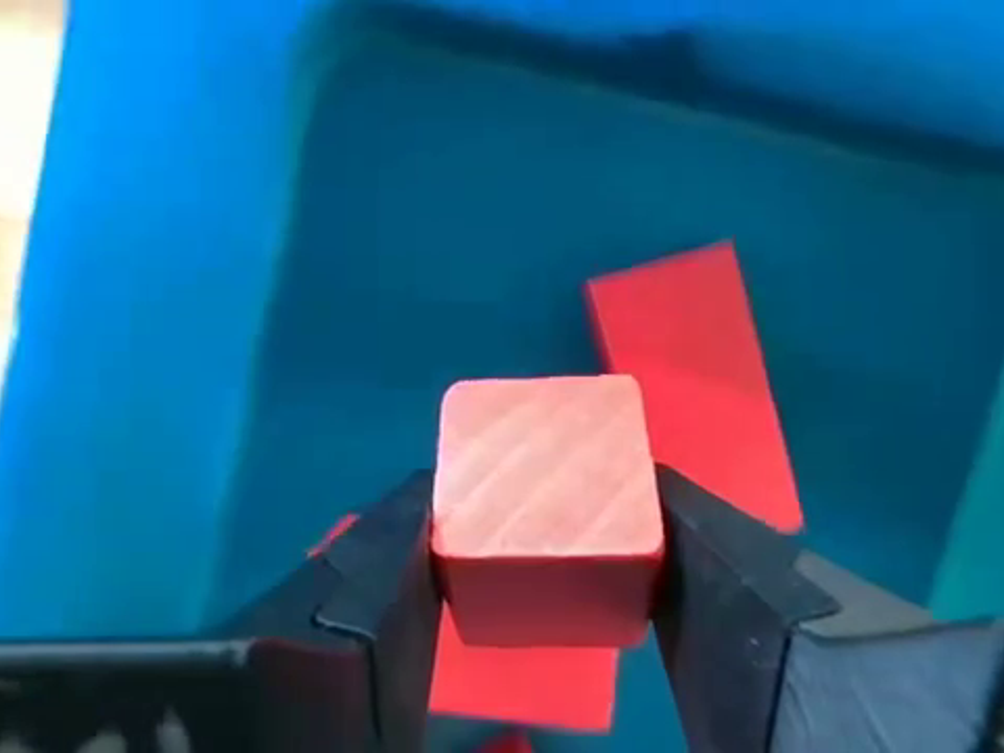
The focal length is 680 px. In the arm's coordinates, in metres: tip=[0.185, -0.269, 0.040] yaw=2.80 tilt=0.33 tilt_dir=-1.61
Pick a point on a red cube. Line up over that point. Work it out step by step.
Red cube: pixel (546, 503)
Where the gripper would land: (543, 494)
Gap right in the picture ≈ 0.000 m
Gap up in the picture ≈ 0.003 m
Picture right, in the arm's axes = (cos(yaw), sin(yaw)) = (cos(2.80), sin(2.80)) = (-0.942, 0.335)
Picture up, in the arm's axes = (-sin(yaw), cos(yaw)) = (-0.335, -0.942)
Move = gap right × picture right + gap up × picture up = 0.000 × (-0.942, 0.335) + 0.003 × (-0.335, -0.942) = (-0.001, -0.003) m
New position = tip + move = (0.185, -0.269) + (-0.001, -0.003) = (0.184, -0.272) m
Distance to move = √((-0.001)² + (-0.003)²) = 0.003 m
Lined up already (within 0.02 m)? 0.003 < 0.02, so yes
